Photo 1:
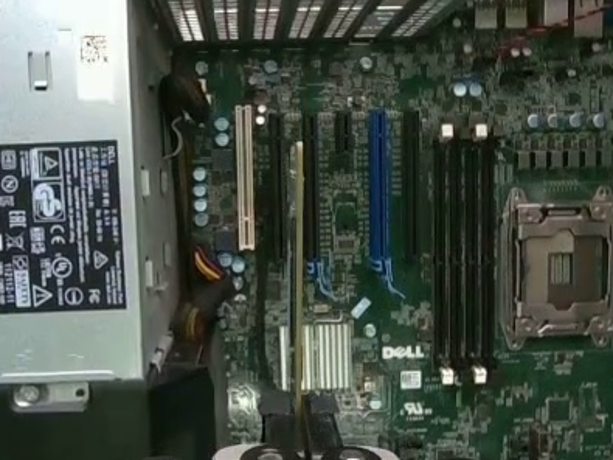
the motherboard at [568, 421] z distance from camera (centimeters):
41.0
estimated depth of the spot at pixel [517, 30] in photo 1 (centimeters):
37.6
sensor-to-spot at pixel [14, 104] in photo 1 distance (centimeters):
22.0
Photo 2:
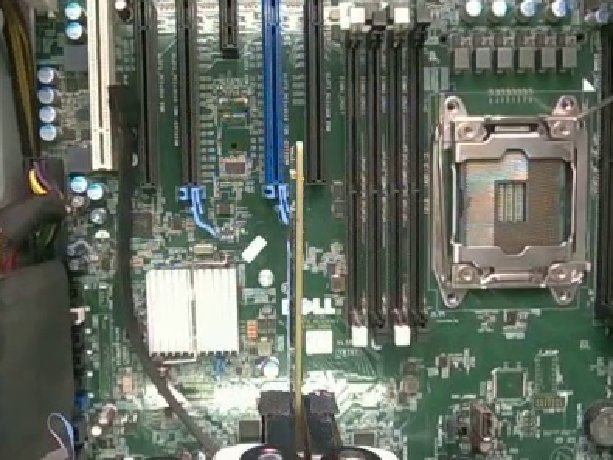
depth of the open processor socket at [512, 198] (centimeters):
30.8
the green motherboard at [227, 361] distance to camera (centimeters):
30.6
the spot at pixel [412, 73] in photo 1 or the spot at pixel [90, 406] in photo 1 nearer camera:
spot at pixel [90, 406] in photo 1
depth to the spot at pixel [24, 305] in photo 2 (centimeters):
22.3
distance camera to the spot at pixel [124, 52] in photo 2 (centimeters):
28.9
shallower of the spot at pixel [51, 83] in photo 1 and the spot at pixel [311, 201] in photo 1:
spot at pixel [51, 83] in photo 1
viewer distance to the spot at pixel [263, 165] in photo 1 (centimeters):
37.6
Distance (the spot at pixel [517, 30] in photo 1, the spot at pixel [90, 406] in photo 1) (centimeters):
31.7
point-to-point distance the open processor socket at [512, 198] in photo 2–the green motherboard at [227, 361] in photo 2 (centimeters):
16.3
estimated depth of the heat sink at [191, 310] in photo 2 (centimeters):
29.6
